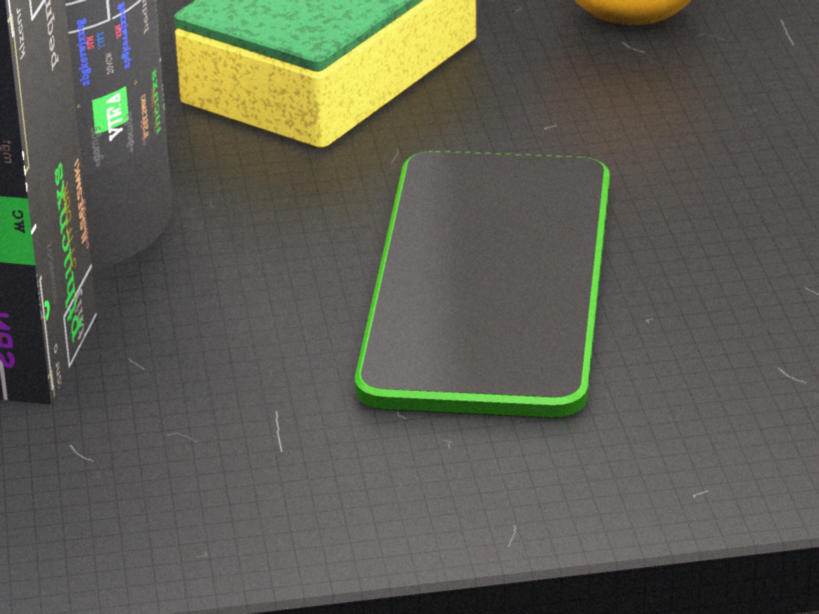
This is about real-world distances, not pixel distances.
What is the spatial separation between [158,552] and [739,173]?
30.2cm

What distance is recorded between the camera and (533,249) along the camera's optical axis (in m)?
0.985

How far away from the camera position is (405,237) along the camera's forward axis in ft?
3.261

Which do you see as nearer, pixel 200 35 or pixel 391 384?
pixel 391 384

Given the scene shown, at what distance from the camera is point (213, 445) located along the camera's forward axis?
90.4 cm

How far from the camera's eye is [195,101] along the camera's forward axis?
108.9cm

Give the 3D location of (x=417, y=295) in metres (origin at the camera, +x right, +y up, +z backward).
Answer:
(0.003, 0.004, -0.962)

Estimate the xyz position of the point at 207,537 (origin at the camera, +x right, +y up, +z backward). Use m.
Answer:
(-0.063, -0.072, -0.863)

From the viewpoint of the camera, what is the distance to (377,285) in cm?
96.9

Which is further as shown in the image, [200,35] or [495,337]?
[200,35]

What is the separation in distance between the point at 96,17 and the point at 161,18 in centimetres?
21.5

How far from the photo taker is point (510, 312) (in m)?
0.951

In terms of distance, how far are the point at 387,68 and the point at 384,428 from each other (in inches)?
8.60

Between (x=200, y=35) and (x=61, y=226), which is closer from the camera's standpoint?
(x=61, y=226)

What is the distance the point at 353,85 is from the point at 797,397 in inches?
9.44

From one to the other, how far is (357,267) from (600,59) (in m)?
0.182

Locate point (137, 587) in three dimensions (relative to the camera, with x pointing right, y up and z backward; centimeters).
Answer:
(-8.3, -8.6, -84.4)

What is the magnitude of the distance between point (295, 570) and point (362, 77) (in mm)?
279

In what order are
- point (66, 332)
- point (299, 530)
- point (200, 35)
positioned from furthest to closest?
point (200, 35), point (66, 332), point (299, 530)

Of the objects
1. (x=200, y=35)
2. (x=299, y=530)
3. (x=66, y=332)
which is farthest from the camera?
(x=200, y=35)

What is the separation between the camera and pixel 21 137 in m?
0.868

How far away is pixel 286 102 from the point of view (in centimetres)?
106.0

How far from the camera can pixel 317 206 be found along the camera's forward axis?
1.029 metres
